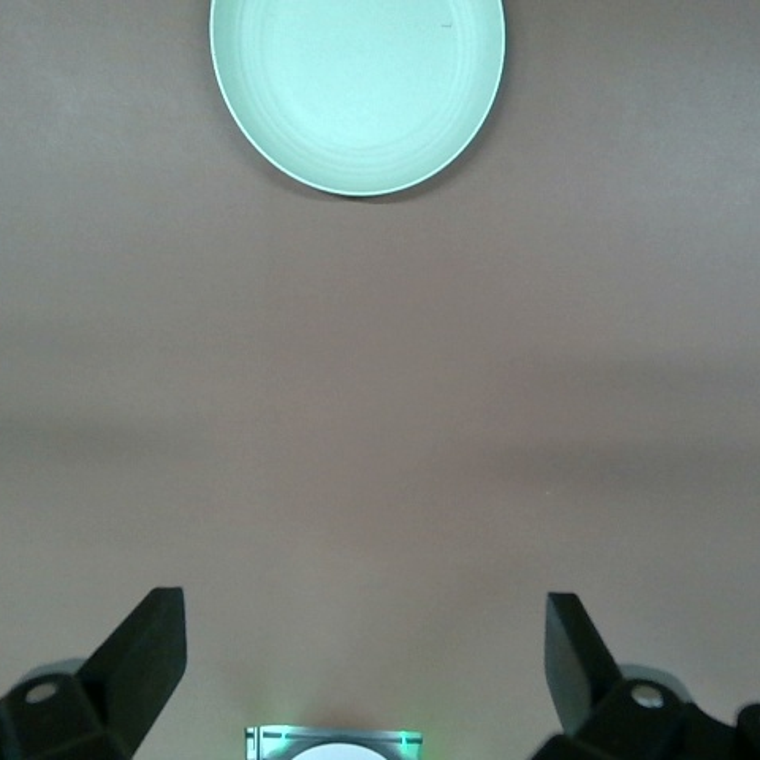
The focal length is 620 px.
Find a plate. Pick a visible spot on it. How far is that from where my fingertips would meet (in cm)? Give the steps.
Where the fingertips would meet: at (370, 605), depth ≈ 16.4 cm
Plate: at (360, 94), depth ≈ 49.5 cm
Ahead = object depth - fingertip depth = 49.5 - 16.4 = 33.1 cm
Right of the fingertips ≈ -3.0 cm
Down from the fingertips ≈ -29.4 cm
Straight-line distance = √(ahead² + right² + down²) = √(33.1² + (-3.0)² + (-29.4)²) = 44.4 cm
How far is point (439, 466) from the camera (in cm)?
58.9
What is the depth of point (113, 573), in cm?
61.3
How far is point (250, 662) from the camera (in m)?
0.646
